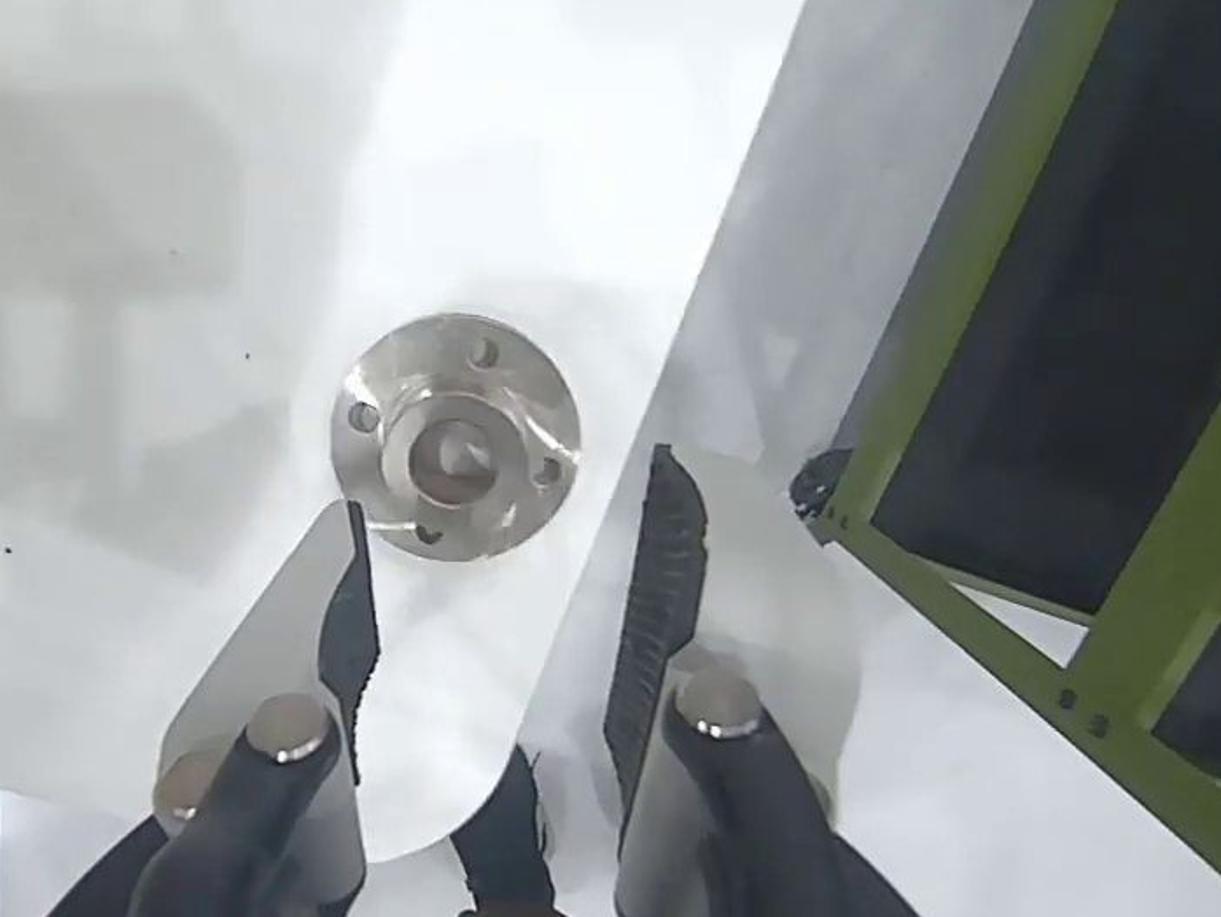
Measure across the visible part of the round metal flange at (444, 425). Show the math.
Actual size ≈ 5.5 cm
Opposite edges: (368, 350), (543, 524)
Size in pixels = √((543 − 368)² + (524 − 350)²) = 247 px
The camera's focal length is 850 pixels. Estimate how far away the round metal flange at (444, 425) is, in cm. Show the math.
Depth = focal length × actual size / size in pixels = 850 × 5.5 / 247 = 18.9 cm
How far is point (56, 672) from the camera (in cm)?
21.2
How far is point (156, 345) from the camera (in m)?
0.186
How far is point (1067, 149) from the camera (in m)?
0.631
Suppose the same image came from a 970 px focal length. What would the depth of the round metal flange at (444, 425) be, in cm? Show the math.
Depth = focal length × actual size / size in pixels = 970 × 5.5 / 247 = 21.6 cm
